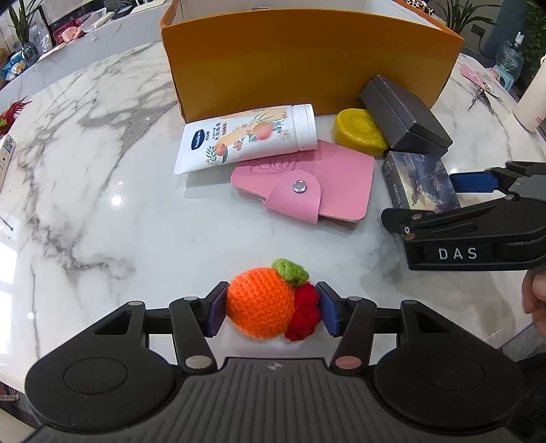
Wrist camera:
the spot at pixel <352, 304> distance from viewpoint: 10.5 cm
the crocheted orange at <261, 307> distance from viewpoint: 11.9 cm
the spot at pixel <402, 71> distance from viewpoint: 19.7 cm
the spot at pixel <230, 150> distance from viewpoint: 17.7 cm
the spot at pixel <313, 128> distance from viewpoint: 16.7 cm
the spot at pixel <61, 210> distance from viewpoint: 19.3 cm
